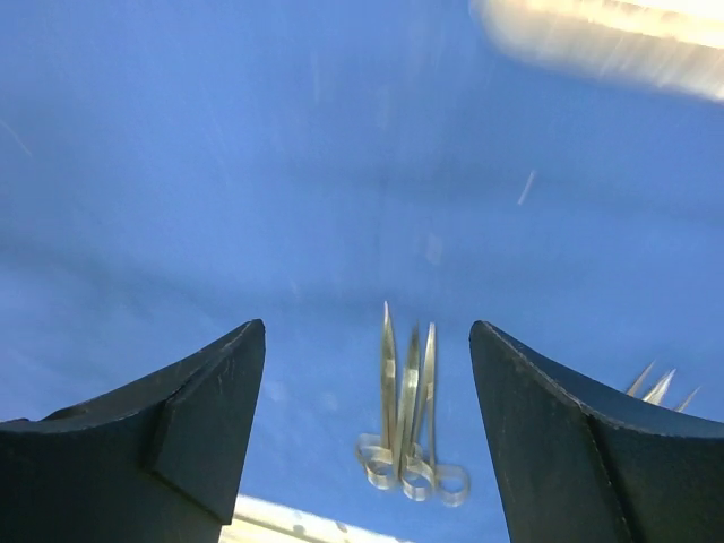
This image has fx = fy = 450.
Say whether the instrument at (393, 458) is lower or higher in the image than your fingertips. lower
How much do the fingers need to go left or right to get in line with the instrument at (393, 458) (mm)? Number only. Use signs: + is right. 17
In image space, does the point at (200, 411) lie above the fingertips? no
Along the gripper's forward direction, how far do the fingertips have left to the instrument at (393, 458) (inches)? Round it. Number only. 1
